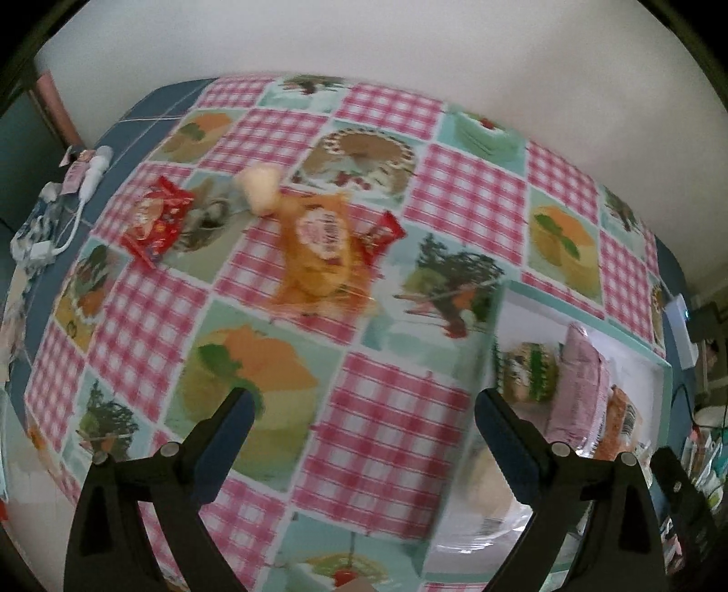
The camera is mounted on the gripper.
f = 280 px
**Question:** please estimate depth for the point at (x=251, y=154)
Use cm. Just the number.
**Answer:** 26.4

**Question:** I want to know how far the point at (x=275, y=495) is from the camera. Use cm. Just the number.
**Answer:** 16.3

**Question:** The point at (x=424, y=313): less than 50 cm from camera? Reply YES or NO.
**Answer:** YES

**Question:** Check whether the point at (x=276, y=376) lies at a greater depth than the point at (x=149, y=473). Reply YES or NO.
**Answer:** YES

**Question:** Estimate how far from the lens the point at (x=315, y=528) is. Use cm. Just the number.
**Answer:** 15.6

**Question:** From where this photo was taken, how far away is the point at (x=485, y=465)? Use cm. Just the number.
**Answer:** 15.0

